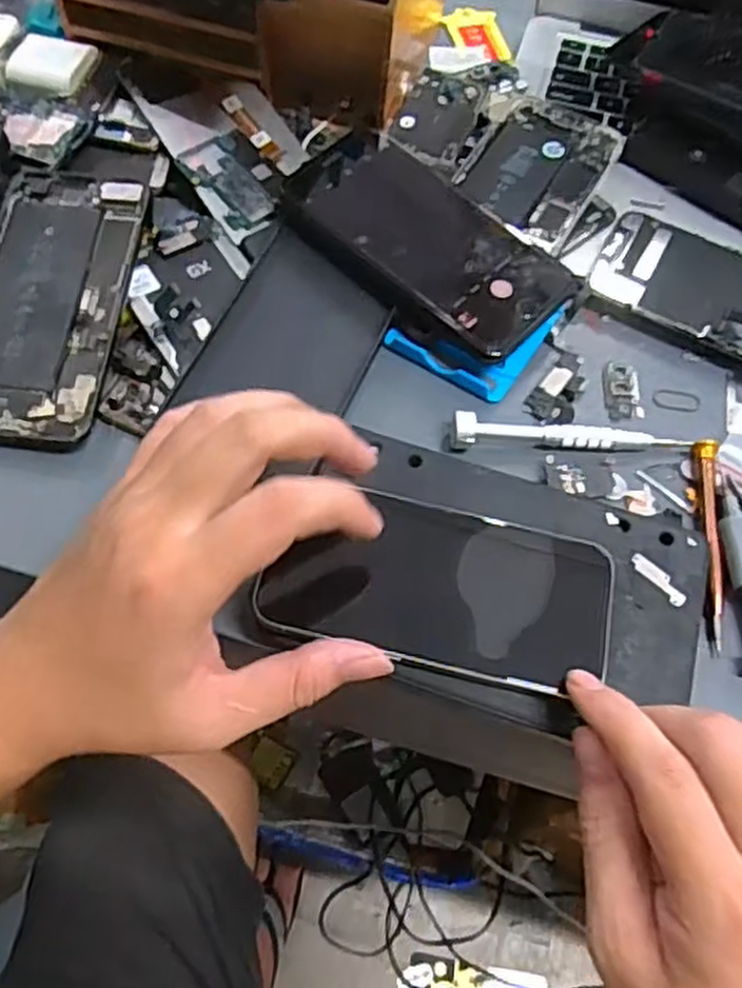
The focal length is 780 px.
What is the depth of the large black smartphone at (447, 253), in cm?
41.2
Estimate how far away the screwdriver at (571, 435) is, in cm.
38.3
